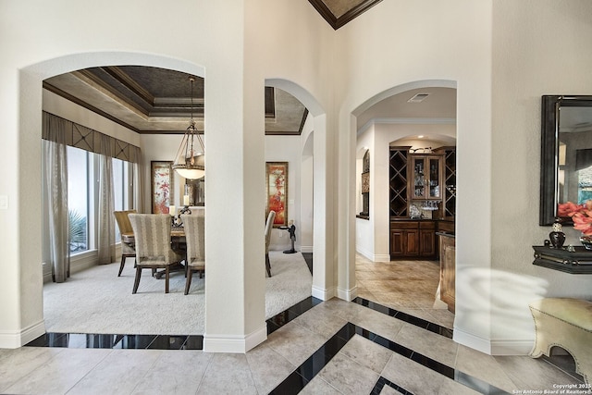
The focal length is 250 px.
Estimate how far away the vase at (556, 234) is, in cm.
184.3
